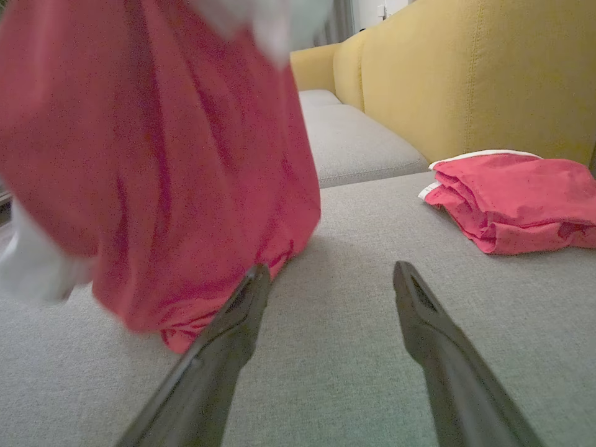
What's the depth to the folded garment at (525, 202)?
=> I'd say 255 mm.
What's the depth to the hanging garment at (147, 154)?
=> I'd say 187 mm.
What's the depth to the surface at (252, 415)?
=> I'd say 174 mm.
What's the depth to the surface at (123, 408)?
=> I'd say 195 mm.
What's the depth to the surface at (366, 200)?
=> I'd say 395 mm.
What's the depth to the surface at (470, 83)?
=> I'd say 548 mm.
